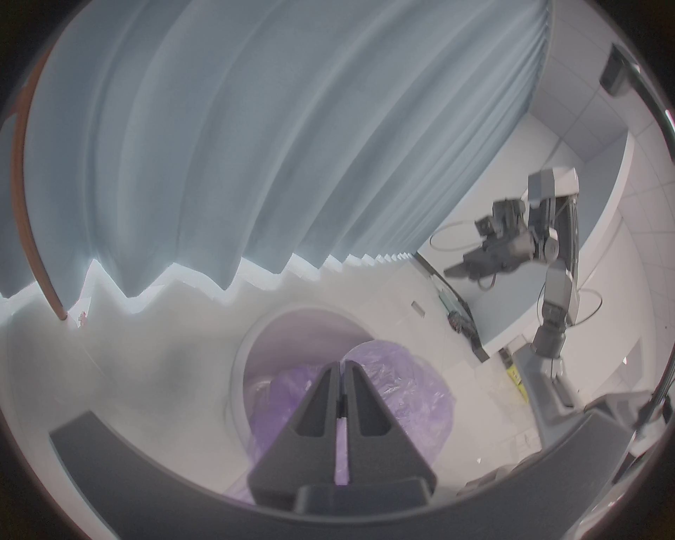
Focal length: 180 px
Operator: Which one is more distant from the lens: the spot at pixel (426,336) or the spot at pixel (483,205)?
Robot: The spot at pixel (483,205)
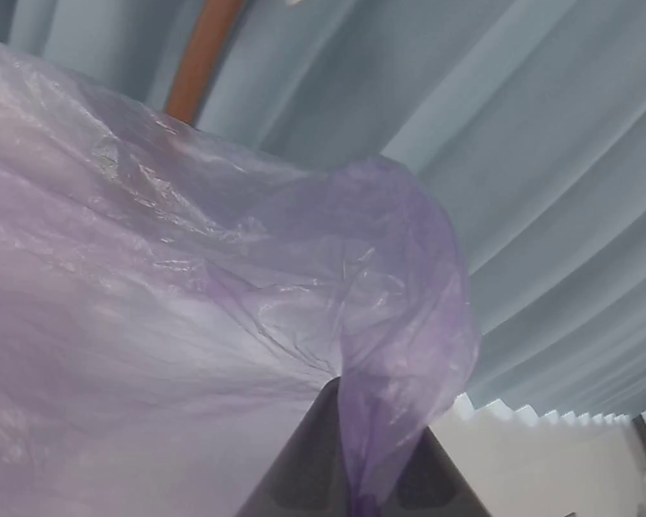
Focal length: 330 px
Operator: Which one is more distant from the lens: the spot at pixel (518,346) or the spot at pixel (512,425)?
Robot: The spot at pixel (512,425)
